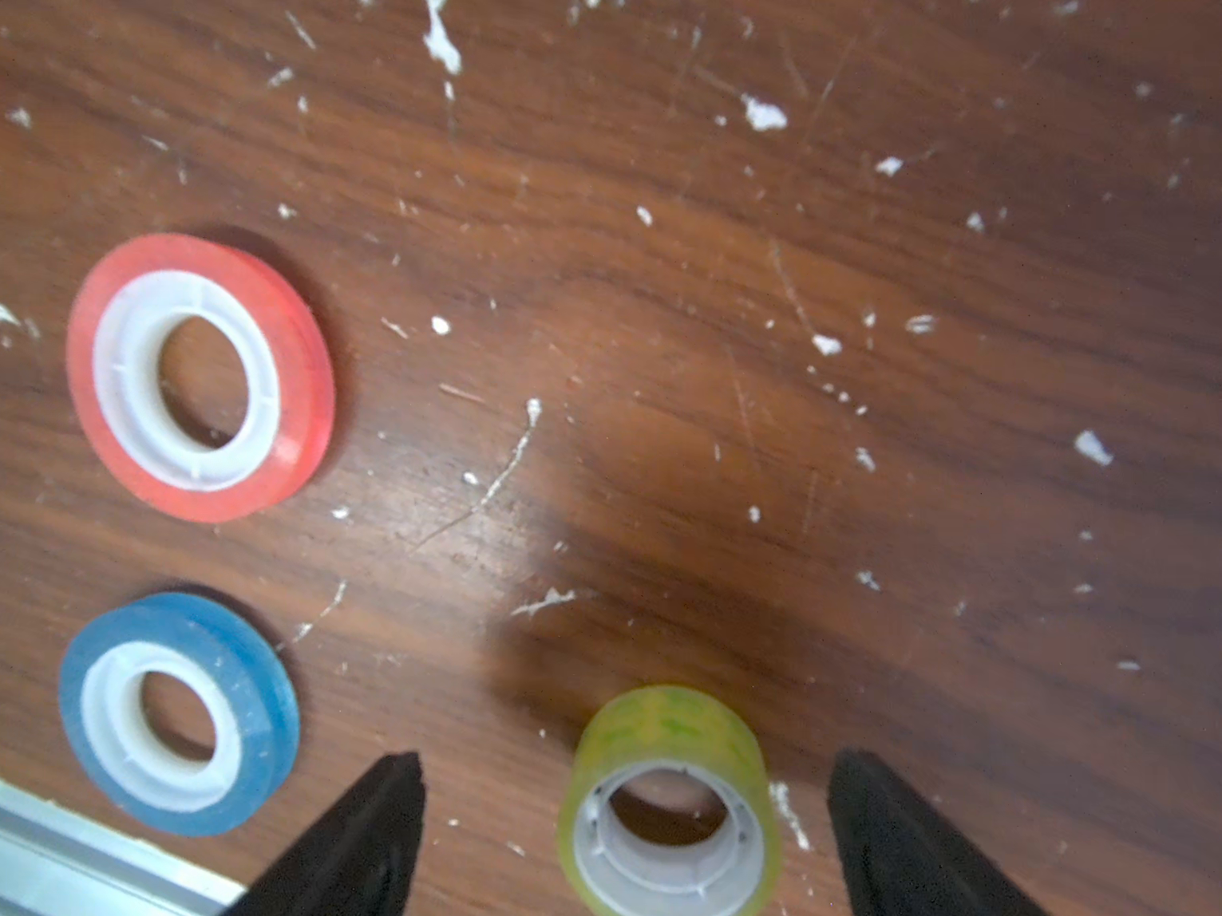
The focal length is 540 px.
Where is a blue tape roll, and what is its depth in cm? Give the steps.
Location: (173, 633)
Endpoints: (91, 623), (266, 798)
Apparent size = √((266 − 91)² + (798 − 623)²) = 247 px
Real size ≈ 5.5 cm
Depth = focal length × real size ÷ apparent size = 540 × 5.5 ÷ 247 = 12.0 cm
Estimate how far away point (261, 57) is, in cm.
10.6
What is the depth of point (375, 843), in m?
0.078
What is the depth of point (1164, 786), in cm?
10.6
